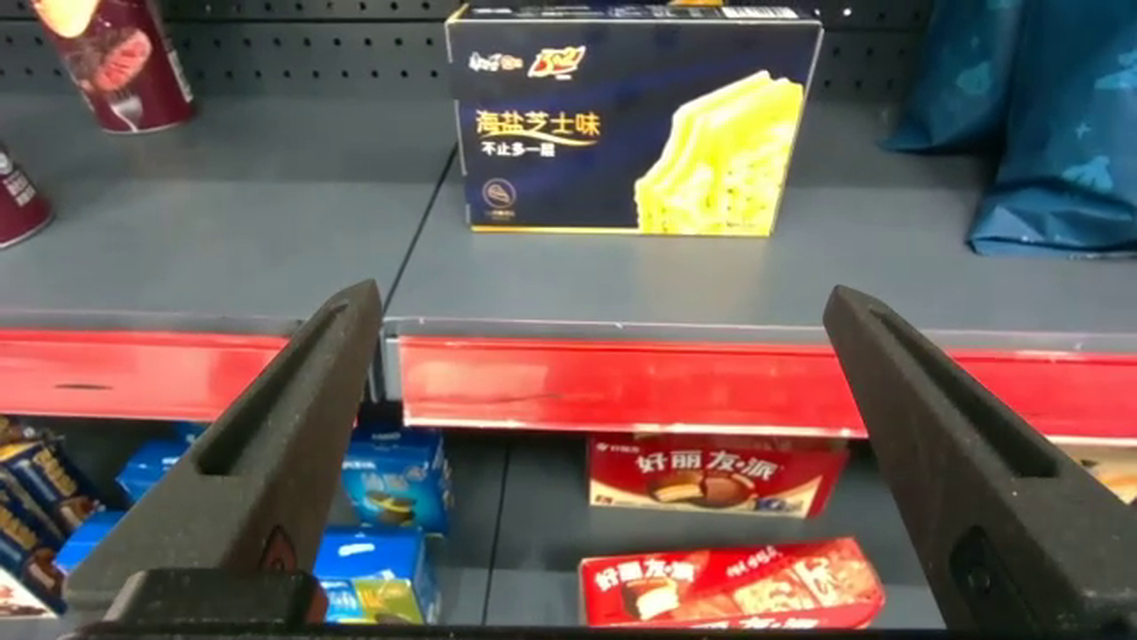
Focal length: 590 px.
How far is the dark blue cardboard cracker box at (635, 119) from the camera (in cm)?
29.1
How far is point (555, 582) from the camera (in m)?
0.616
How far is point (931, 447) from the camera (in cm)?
8.8
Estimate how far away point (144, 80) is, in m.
0.408
